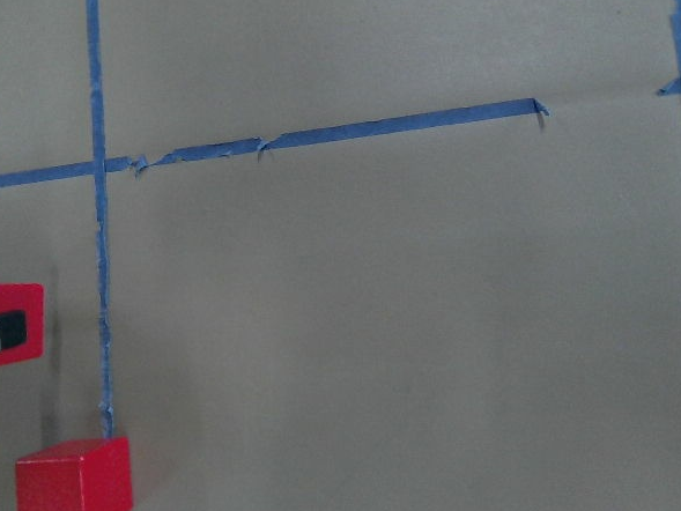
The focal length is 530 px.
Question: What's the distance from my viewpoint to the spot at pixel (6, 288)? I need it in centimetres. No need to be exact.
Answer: 34

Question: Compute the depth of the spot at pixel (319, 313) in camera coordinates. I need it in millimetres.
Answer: 356

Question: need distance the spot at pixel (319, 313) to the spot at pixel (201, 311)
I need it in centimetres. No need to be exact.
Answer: 8

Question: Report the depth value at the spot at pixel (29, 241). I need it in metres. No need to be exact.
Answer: 0.40

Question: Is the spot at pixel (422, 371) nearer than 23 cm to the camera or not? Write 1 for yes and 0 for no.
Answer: 0

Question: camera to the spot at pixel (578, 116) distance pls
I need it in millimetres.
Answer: 336

